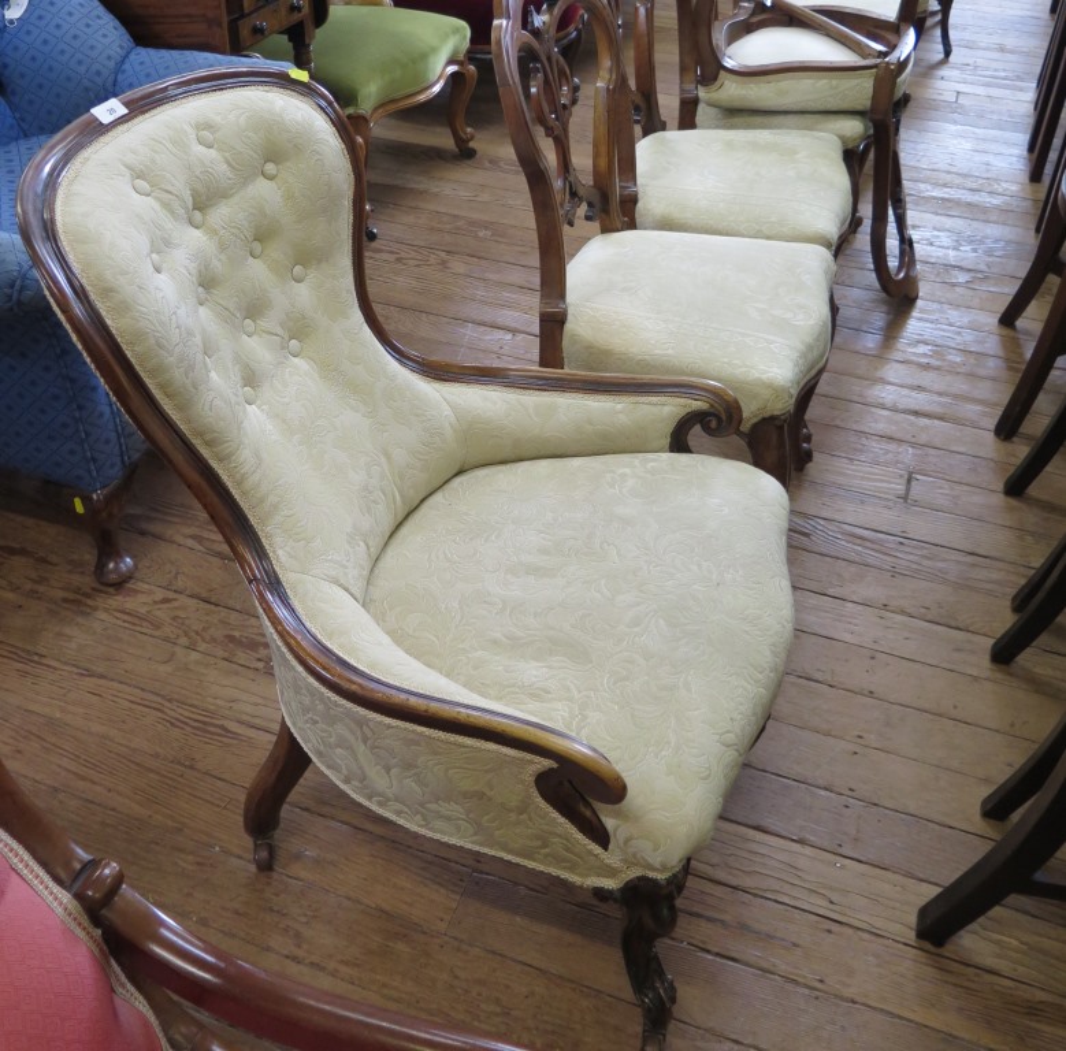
The true width of the seat cushion at 608,617 is 0.56 m.
Looking through the camera, the cream upholstered chair seat at 702,312 is about 2.56 m away.
The scene depth at the seat cushion at 608,617 is 2.02 m.
